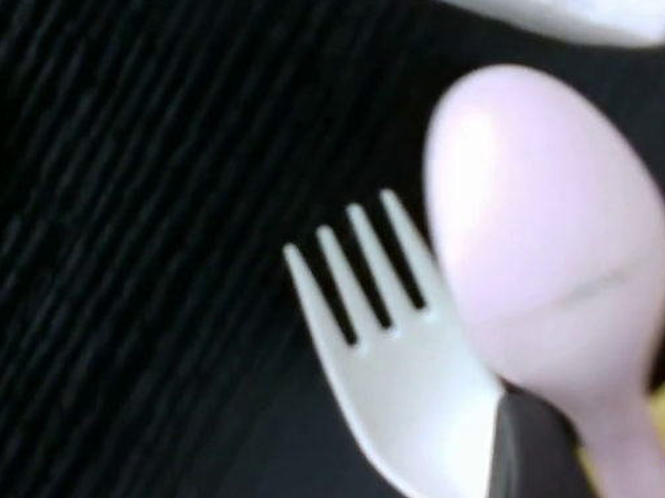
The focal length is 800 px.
the spot at (618, 420) z-depth: 4.9 inches
the white fork near (398, 349) range from camera: 5.3 inches
Euclidean the white fork near (398, 349)–the spot at (296, 227): 1.0 inches
distance camera to the spot at (460, 177): 4.6 inches
Distance (the spot at (257, 209), the spot at (618, 420)): 2.5 inches
the spot at (296, 227) depth estimate: 5.2 inches
